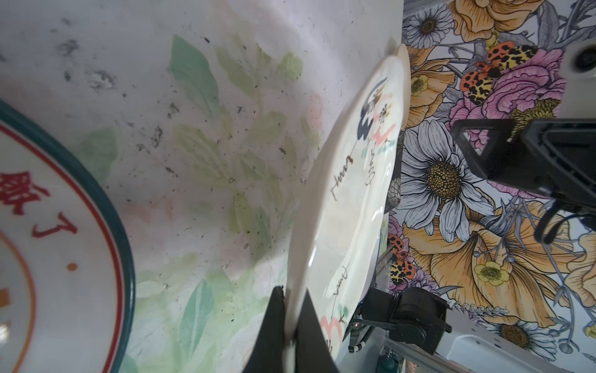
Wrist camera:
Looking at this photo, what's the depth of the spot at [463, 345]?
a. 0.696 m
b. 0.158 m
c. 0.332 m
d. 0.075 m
c
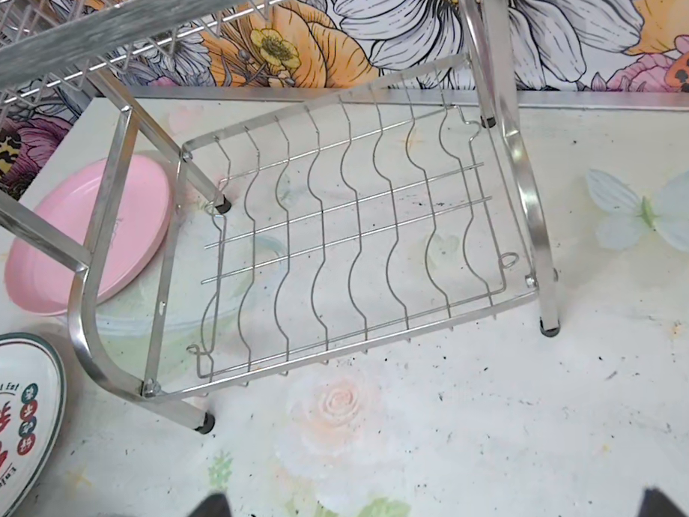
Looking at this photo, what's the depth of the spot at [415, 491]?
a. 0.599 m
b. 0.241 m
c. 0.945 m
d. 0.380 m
d
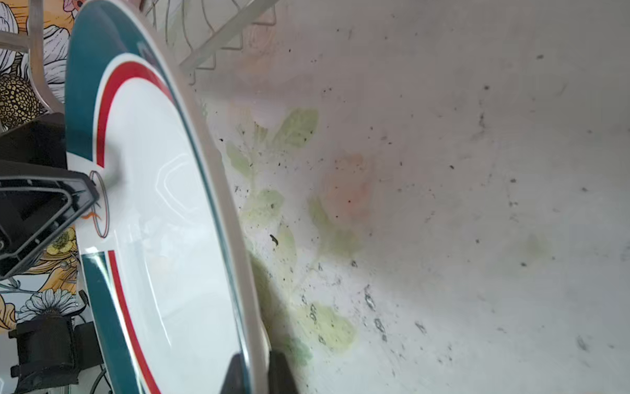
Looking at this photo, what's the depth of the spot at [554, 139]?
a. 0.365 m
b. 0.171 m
b
